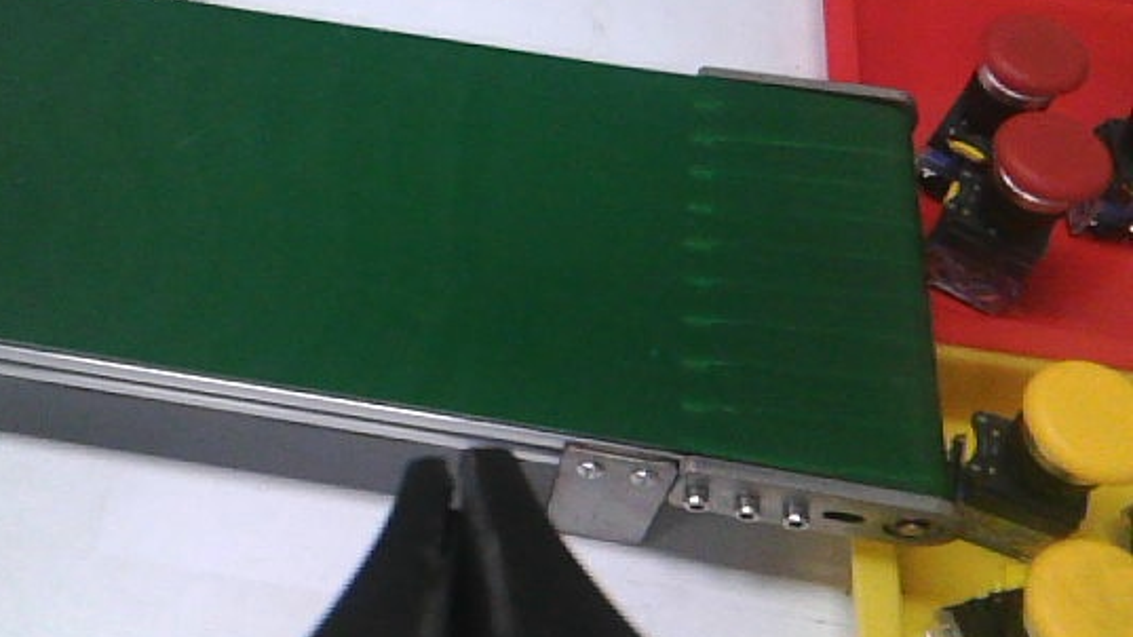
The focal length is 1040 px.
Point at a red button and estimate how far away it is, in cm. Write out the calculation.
Position in the image: (1037, 55)
Opposite edges: (984, 55), (1087, 55)
Apparent size = 1087 − 984 = 103 px
True size ≈ 3.6 cm
Depth = focal length × true size / apparent size = 1040 × 3.6 / 103 = 36.3 cm
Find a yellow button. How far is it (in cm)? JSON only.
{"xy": [1079, 591], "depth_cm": 27.3}
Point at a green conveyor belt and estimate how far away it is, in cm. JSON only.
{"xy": [587, 249], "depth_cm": 33.5}
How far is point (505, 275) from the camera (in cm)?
32.9
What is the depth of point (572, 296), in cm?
32.5
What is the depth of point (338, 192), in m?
0.344
